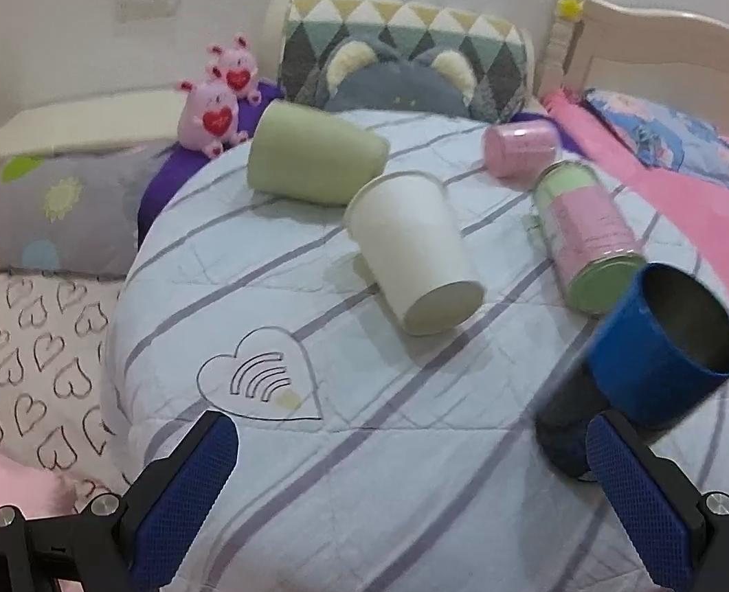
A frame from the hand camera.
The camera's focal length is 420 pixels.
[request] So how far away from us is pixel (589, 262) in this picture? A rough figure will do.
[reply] Depth: 26 cm.
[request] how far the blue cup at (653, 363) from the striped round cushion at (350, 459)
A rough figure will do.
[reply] Approximately 14 cm.
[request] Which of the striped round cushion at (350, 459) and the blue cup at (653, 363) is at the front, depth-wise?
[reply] That's the blue cup.
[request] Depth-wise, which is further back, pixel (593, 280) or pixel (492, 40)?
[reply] Looks like pixel (492, 40).
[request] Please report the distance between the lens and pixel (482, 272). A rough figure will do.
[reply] Around 31 cm.
